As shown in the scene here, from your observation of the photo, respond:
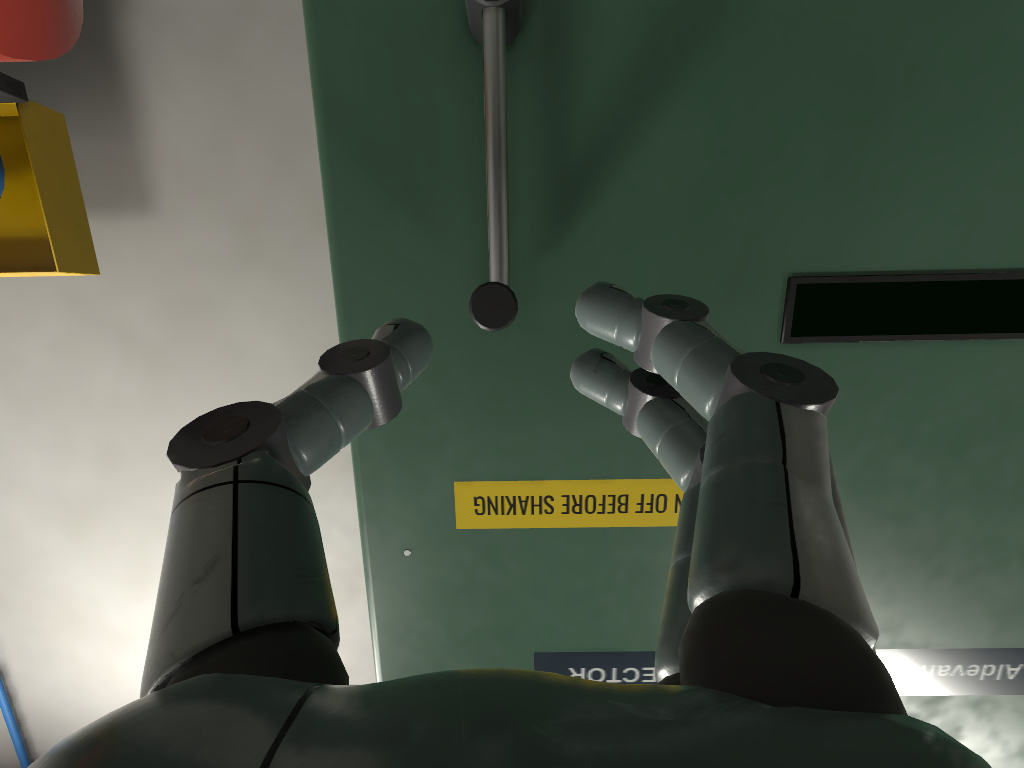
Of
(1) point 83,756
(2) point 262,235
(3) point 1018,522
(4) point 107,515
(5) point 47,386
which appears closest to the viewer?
(1) point 83,756

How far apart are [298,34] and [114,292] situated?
94.8cm

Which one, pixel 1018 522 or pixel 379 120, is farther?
pixel 1018 522

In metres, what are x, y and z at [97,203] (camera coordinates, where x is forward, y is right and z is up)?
(1.174, -1.233, 0.537)

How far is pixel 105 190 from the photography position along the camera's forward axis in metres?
1.166

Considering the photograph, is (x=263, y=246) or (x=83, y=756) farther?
(x=263, y=246)

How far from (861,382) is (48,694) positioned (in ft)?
8.961

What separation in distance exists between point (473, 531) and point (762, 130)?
0.426 m

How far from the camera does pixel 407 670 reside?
0.423 metres

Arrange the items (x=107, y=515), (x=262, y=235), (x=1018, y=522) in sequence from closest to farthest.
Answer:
(x=1018, y=522)
(x=262, y=235)
(x=107, y=515)

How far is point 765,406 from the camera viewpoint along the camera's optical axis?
0.216ft

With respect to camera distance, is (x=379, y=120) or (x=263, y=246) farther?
(x=263, y=246)

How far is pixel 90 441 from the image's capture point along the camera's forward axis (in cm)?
132.9

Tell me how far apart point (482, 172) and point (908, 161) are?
343mm

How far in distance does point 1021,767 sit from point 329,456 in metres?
0.820

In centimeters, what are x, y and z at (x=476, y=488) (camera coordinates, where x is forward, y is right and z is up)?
(37.8, -3.4, -10.0)

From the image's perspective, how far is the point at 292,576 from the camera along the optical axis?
56 millimetres

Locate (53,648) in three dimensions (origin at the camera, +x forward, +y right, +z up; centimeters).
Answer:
(150.3, -174.7, -100.8)

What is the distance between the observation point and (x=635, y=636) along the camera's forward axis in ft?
1.350

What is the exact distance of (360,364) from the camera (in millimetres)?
100

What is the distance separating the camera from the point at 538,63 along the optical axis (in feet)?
1.000

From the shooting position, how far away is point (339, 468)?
1.342 meters

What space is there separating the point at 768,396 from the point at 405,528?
380 millimetres
